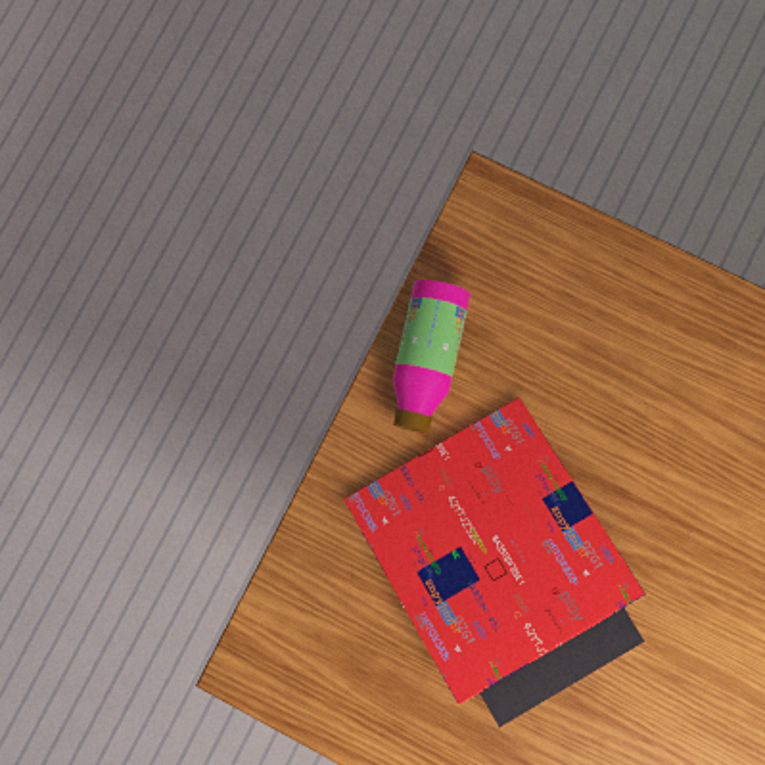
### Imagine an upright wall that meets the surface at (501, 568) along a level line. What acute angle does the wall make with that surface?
80°

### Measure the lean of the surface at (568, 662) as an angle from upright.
90°

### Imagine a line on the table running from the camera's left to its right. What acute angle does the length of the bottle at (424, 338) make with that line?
77°

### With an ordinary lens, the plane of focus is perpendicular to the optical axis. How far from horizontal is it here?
8°

